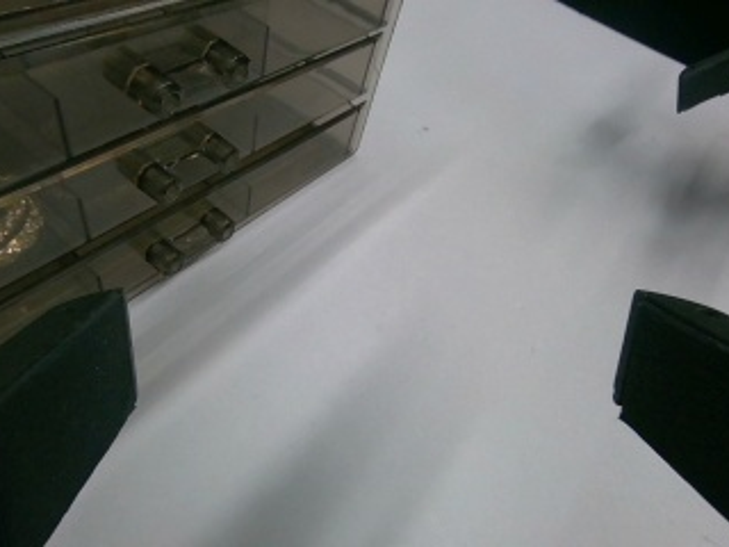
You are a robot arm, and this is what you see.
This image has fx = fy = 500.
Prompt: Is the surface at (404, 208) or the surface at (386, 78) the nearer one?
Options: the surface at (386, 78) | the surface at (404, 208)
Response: the surface at (404, 208)

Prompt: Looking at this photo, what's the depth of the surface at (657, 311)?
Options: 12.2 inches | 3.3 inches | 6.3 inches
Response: 3.3 inches

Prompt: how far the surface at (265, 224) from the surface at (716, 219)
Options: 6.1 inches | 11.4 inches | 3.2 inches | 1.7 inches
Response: 11.4 inches

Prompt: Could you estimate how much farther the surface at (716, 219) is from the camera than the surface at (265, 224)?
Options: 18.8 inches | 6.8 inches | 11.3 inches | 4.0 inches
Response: 4.0 inches

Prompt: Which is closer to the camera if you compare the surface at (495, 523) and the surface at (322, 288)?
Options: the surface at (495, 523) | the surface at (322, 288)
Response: the surface at (495, 523)

